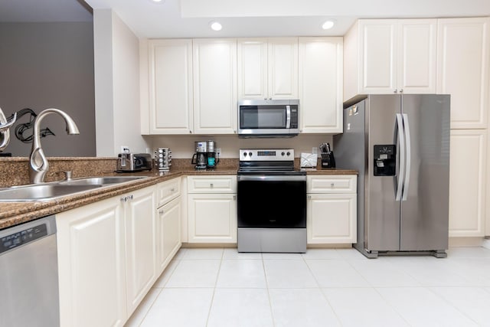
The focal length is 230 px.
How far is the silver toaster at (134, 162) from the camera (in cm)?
209.4
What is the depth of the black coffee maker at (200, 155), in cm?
270.2
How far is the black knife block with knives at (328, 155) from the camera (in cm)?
269.9
